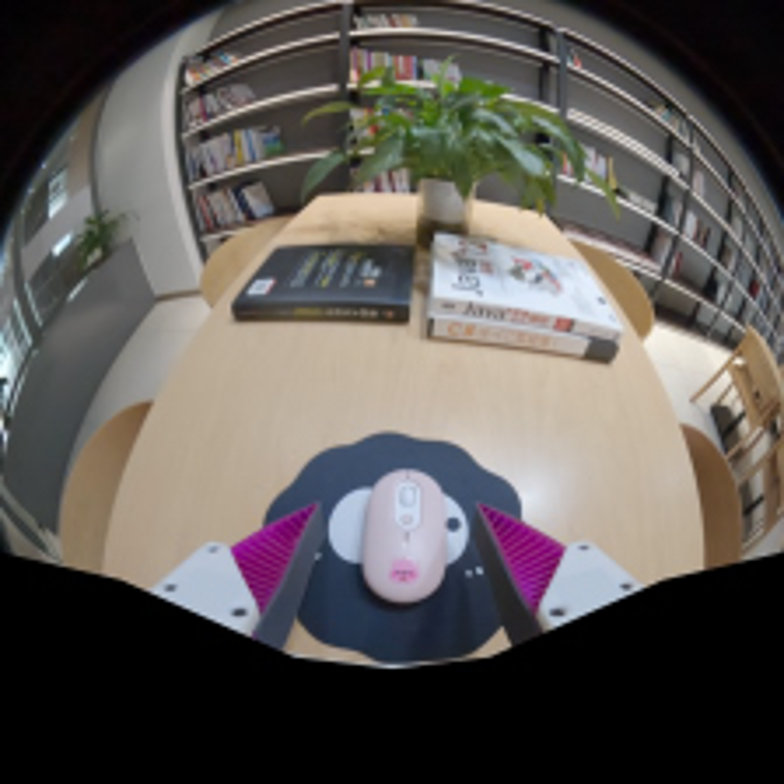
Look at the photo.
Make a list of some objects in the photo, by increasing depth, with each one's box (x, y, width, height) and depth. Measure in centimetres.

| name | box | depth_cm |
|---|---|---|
| black mouse pad | [266, 434, 256, 231] | 17.9 |
| pink computer mouse | [364, 469, 84, 133] | 20.4 |
| white book | [427, 315, 193, 49] | 35.1 |
| white book | [430, 231, 193, 109] | 36.3 |
| black book | [231, 245, 185, 77] | 39.6 |
| wooden chair | [570, 242, 84, 98] | 53.9 |
| wooden chair | [200, 217, 94, 91] | 68.0 |
| white book | [242, 182, 31, 35] | 156.3 |

